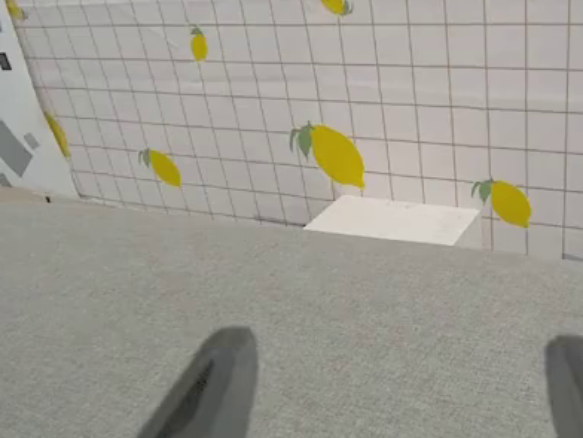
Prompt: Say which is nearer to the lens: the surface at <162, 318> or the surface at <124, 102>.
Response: The surface at <162, 318>.

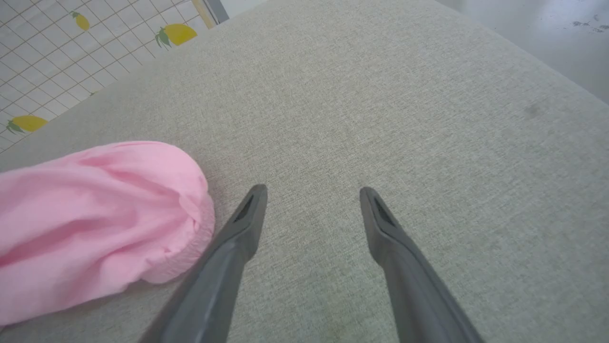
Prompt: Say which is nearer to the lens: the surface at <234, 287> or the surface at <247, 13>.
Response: The surface at <234, 287>.

